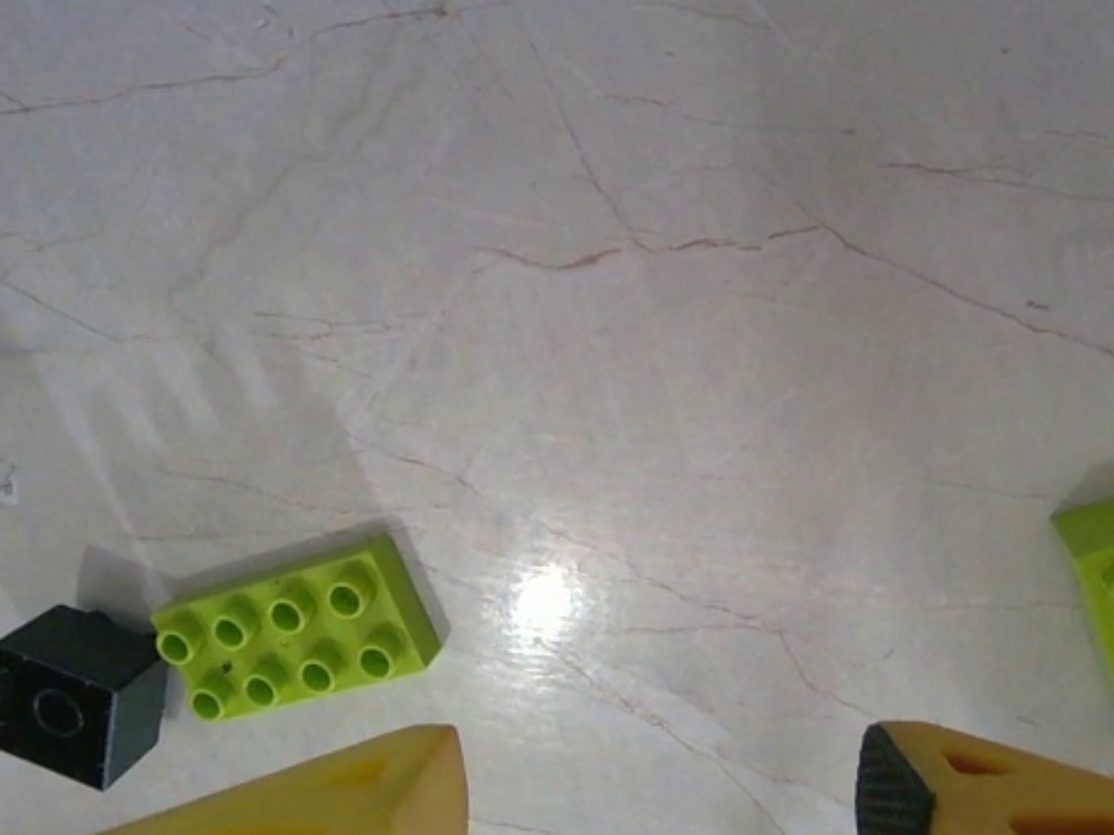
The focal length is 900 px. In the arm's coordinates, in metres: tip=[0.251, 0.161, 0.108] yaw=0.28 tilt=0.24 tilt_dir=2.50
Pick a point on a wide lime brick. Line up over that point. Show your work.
Wide lime brick: pixel (298, 624)
Going straight down, the gripper lands at: (730, 480)
Gap right in the image: about -0.096 m
Gap up in the image: about -0.034 m
Image right, in the arm's axes = (cos(yaw), sin(yaw)) = (cos(0.28), sin(0.28)) = (0.961, 0.276)
Image up, in the arm's axes = (-sin(yaw), cos(yaw)) = (-0.276, 0.961)
Move = gap right * image right + gap up * image up = -0.096 * (0.961, 0.276) + (-0.034) * (-0.276, 0.961) = (-0.083, -0.059) m
New position = tip + move = (0.251, 0.161) + (-0.083, -0.059) = (0.168, 0.102) m
Distance to move = sqrt((-0.083)^2 + (-0.059)^2) = 0.102 m
Lined up to begin with (within 0.02 m)? 0.102 >= 0.02, so no
